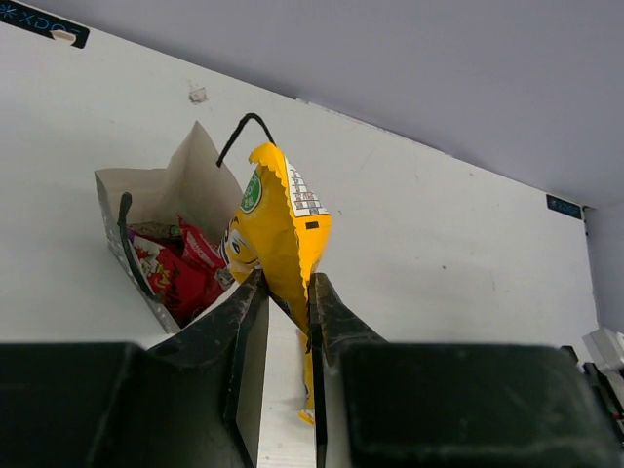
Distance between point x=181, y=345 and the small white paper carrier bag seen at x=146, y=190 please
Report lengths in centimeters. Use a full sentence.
The distance from point x=181, y=345 to the small white paper carrier bag seen at x=146, y=190 is 25.9 centimetres.
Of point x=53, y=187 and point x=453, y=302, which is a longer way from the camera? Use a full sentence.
Depth comparison of point x=53, y=187 and point x=453, y=302: the farther is point x=453, y=302.
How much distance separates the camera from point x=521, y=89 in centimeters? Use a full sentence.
From where the picture was taken, point x=521, y=89 is about 54.8 centimetres away.
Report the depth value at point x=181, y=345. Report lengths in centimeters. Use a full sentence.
From where the picture was taken, point x=181, y=345 is about 7.7 centimetres away.
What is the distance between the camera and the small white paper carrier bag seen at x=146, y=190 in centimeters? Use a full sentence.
The depth of the small white paper carrier bag seen at x=146, y=190 is 30.8 centimetres.
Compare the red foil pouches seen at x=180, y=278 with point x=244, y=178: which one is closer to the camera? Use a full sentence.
Looking at the red foil pouches seen at x=180, y=278 and point x=244, y=178, the camera sits closer to the red foil pouches seen at x=180, y=278.
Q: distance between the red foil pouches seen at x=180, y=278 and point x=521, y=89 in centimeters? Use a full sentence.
The segment joining the red foil pouches seen at x=180, y=278 and point x=521, y=89 has a length of 53.3 centimetres.
